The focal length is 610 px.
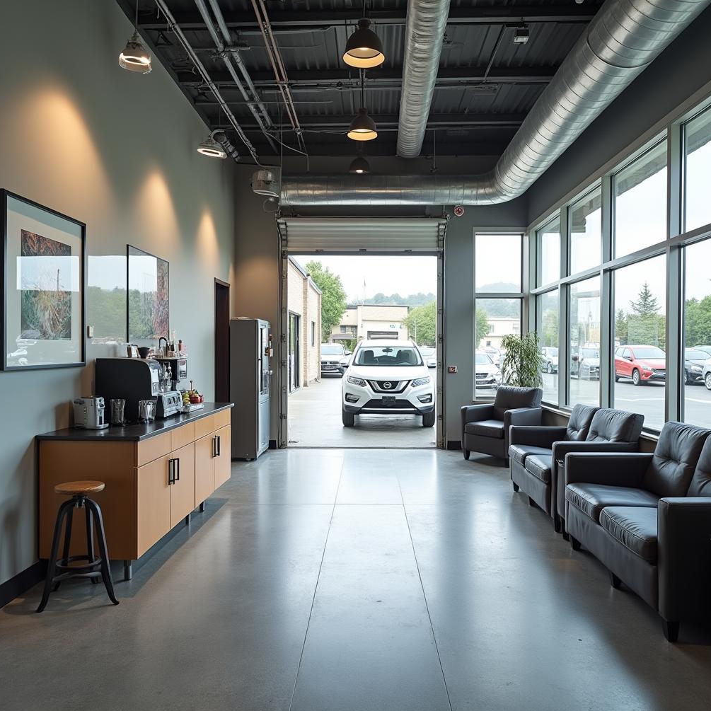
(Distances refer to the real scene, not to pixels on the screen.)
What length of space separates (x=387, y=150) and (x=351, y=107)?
136cm

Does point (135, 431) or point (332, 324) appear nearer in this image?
point (135, 431)

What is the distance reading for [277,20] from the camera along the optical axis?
4.99m

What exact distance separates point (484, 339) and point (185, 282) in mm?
4410

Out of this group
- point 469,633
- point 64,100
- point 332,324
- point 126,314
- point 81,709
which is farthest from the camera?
point 332,324

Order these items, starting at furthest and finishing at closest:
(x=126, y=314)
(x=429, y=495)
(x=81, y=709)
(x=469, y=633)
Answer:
(x=429, y=495) → (x=126, y=314) → (x=469, y=633) → (x=81, y=709)

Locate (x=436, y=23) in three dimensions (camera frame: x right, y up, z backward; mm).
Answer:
(545, 2242, -4109)

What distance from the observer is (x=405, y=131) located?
6.67 metres

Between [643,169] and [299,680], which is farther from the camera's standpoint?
[643,169]

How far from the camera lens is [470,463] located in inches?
297

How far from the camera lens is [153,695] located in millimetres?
2424

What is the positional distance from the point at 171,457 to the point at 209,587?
3.28ft

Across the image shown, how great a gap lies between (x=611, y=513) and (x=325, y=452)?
5.01 metres

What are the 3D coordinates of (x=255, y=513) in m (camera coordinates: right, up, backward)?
(-0.85, -1.36, -5.20)

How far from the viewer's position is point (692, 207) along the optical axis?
14.5 feet

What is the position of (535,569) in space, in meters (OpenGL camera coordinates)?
(1.15, -1.37, -3.88)

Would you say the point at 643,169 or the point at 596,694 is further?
the point at 643,169

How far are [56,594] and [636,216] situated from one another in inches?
206

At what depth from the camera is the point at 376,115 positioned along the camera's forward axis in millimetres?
7427

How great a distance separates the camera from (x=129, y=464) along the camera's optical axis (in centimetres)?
361

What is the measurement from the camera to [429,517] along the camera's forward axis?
5068mm

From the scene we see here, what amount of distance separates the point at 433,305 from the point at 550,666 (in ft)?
121

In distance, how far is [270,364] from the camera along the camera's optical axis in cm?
838
